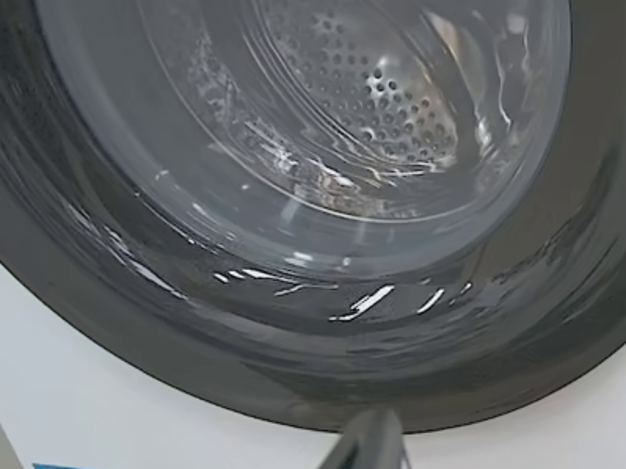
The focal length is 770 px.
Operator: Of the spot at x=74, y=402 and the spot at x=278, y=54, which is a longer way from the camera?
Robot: spot at x=74, y=402
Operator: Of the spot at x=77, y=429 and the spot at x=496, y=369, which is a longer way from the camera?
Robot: spot at x=77, y=429
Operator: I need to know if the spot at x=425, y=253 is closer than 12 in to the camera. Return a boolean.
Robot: False
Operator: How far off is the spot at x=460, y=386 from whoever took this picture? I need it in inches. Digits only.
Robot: 19.2
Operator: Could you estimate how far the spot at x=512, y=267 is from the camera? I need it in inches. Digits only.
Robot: 18.0
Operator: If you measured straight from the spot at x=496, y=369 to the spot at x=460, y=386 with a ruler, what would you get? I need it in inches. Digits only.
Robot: 1.1
